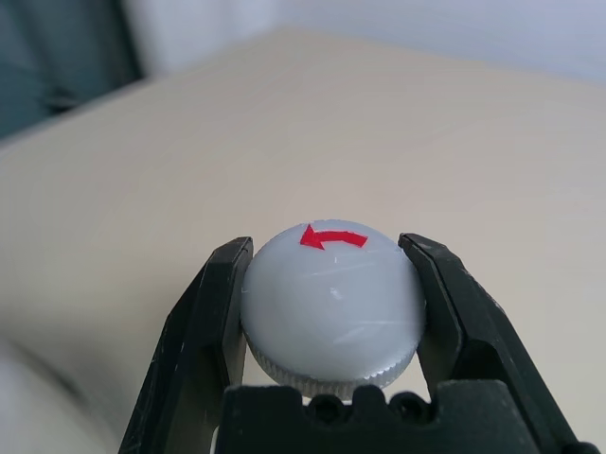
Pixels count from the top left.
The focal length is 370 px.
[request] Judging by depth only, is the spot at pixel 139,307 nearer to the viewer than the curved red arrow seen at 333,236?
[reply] No
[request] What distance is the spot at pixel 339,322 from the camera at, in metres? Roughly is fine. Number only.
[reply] 0.09
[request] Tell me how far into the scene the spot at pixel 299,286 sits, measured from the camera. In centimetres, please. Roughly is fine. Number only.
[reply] 10
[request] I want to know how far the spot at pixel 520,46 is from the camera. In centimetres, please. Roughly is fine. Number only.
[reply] 92
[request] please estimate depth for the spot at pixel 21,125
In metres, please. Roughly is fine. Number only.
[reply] 1.34
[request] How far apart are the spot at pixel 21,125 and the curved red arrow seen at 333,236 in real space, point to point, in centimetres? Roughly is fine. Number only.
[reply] 163
